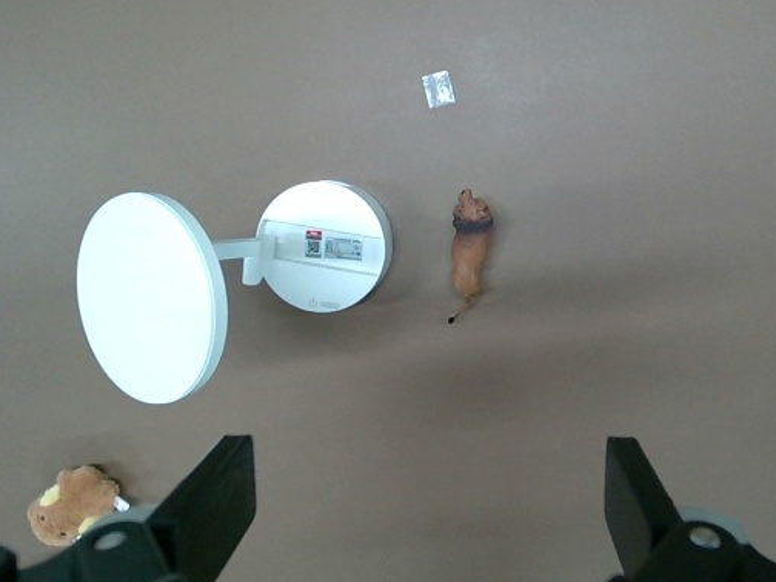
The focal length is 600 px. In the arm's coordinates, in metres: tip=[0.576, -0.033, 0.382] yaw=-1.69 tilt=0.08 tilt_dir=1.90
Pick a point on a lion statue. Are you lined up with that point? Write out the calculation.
Lion statue: pixel (468, 253)
Where the gripper would land: (486, 249)
Offset right in the image ≈ -0.014 m
Offset up in the image ≈ -0.003 m
Image right, in the arm's axes = (cos(yaw), sin(yaw)) = (cos(-1.69), sin(-1.69)) = (-0.119, -0.993)
Image up, in the arm's axes = (-sin(yaw), cos(yaw)) = (0.993, -0.119)
Move = offset right × image right + offset up × image up = -0.014 × (-0.119, -0.993) + (-0.003) × (0.993, -0.119) = (-0.001, 0.014) m
Goal = tip + move = (0.576, -0.033) + (-0.001, 0.014) = (0.575, -0.019) m
Length of the move = √((-0.001)² + 0.014²) = 0.014 m
Lined up (within 0.02 m)? 0.014 < 0.02, so yes
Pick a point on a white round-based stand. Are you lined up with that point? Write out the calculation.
White round-based stand: pixel (322, 247)
Where the gripper would land: (486, 249)
Offset right in the image ≈ -0.148 m
Offset up in the image ≈ -0.001 m
Image right, in the arm's axes = (cos(yaw), sin(yaw)) = (cos(-1.69), sin(-1.69)) = (-0.119, -0.993)
Image up, in the arm's axes = (-sin(yaw), cos(yaw)) = (0.993, -0.119)
Move = offset right × image right + offset up × image up = -0.148 × (-0.119, -0.993) + (-0.001) × (0.993, -0.119) = (0.017, 0.147) m
Goal = tip + move = (0.576, -0.033) + (0.017, 0.147) = (0.593, 0.114) m
Length of the move = √(0.017² + 0.147²) = 0.148 m
Lined up (within 0.02 m)? 0.148 ≥ 0.02, so no
